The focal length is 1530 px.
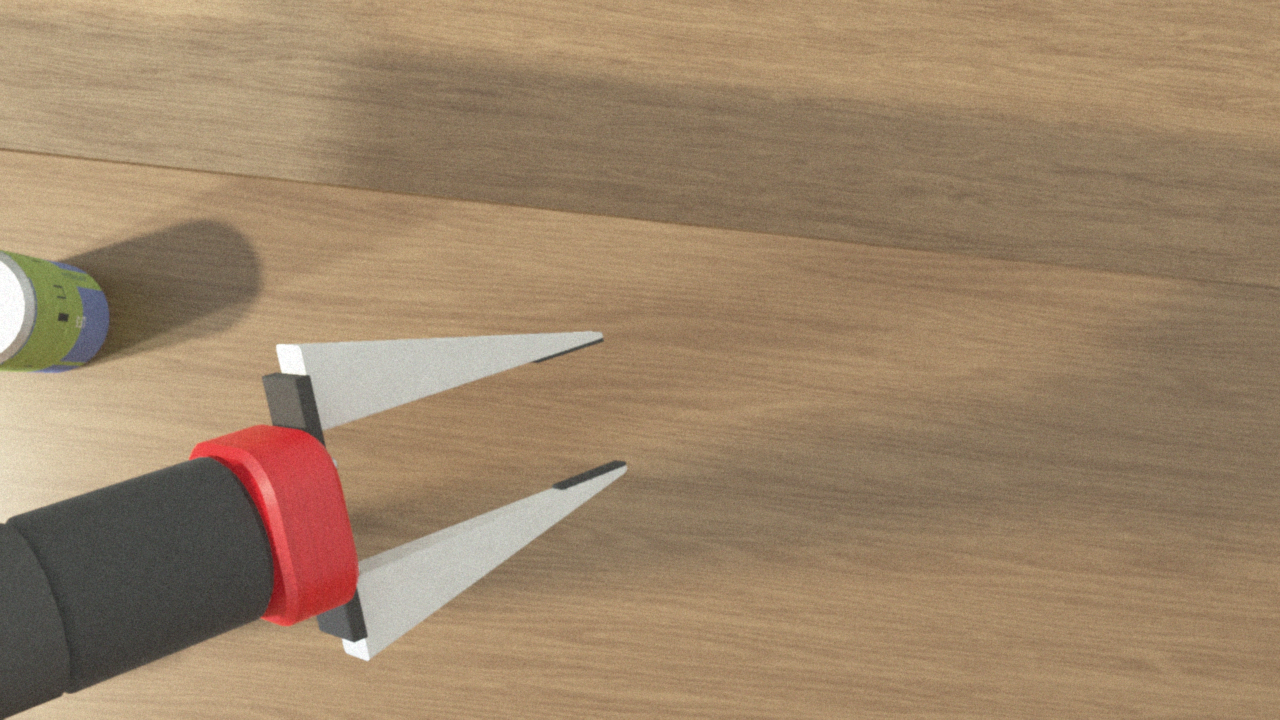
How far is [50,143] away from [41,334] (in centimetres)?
90.5

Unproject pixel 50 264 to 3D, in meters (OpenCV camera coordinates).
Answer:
(-0.334, -0.054, 0.868)

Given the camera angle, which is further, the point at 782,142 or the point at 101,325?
the point at 782,142

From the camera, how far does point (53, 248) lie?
36.45 inches

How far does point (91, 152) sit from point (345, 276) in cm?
84.6

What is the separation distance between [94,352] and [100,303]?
0.031 m

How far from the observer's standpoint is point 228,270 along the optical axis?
92.6 centimetres

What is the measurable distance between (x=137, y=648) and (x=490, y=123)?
4.127 feet

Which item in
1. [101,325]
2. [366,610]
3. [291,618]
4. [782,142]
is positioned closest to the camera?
[291,618]

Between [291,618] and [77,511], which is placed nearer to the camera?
[77,511]

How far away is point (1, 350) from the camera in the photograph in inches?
31.60

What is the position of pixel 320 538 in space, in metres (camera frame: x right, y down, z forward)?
(-0.096, 0.054, 0.460)

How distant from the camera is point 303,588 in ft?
1.500

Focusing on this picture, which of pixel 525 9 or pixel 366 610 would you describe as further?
pixel 525 9

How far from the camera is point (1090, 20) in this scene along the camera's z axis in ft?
5.407

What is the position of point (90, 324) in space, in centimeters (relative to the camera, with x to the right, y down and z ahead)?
(-31.9, -2.1, 89.0)

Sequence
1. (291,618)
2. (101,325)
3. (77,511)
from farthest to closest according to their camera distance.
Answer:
1. (101,325)
2. (291,618)
3. (77,511)

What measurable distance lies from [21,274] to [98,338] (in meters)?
0.108

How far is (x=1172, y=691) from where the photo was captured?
3.022ft

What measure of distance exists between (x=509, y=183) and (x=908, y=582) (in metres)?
0.846

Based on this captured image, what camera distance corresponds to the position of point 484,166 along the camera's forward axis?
1645mm

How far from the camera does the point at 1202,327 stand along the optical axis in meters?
0.925

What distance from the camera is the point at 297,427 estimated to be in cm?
47.9
